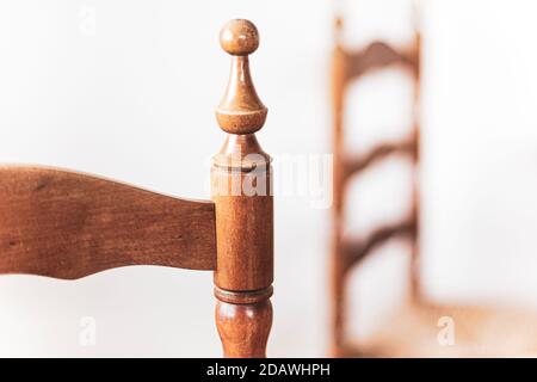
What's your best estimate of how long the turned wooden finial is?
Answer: Approx. 71 millimeters
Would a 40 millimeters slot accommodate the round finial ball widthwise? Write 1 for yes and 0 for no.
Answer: 1
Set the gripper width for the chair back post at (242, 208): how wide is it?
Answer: Approx. 35 millimeters
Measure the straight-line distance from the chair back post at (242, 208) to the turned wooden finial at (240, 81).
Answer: Approx. 80 millimeters
